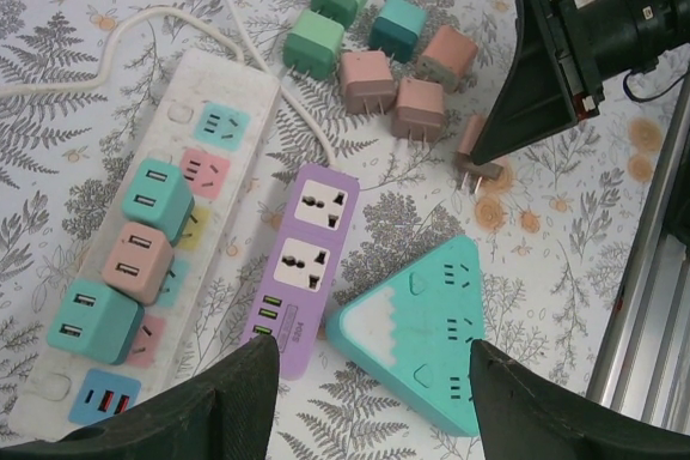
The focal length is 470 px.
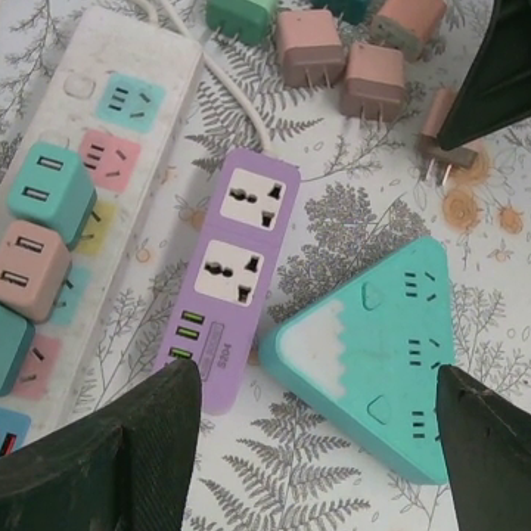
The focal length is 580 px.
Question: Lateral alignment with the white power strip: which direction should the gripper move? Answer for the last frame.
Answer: left

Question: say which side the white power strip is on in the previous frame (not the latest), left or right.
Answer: left

